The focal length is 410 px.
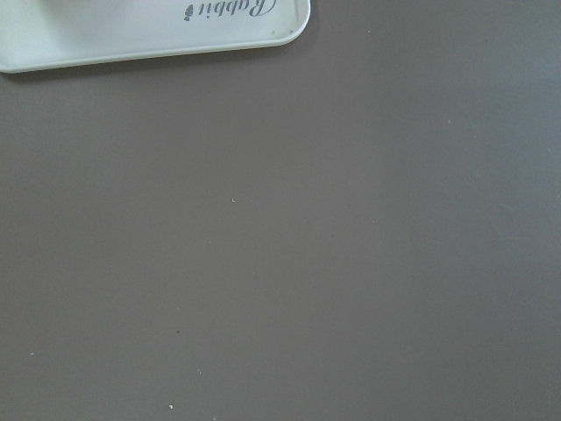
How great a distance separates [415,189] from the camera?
367 millimetres

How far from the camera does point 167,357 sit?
347 mm

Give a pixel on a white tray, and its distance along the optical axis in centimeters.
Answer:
(150,30), 37.9 centimeters

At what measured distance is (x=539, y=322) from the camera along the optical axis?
35.3cm

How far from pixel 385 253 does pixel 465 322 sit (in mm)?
90

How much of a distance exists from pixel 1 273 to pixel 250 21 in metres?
0.318

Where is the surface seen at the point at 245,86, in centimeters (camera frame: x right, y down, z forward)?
(-3.2, -11.7, 37.8)

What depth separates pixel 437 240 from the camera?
362mm

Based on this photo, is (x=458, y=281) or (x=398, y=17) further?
(x=398, y=17)

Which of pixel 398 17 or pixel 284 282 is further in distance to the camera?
pixel 398 17

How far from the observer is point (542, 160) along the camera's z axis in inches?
14.64

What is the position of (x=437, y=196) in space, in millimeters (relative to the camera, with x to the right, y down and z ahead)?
(141, -15, 367)

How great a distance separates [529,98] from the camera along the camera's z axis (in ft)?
1.245

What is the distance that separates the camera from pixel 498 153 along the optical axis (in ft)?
1.222

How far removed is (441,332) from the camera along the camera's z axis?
13.84 inches

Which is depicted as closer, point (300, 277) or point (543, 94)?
point (300, 277)

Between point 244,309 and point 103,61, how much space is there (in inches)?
10.15

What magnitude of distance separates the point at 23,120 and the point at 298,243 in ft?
0.901
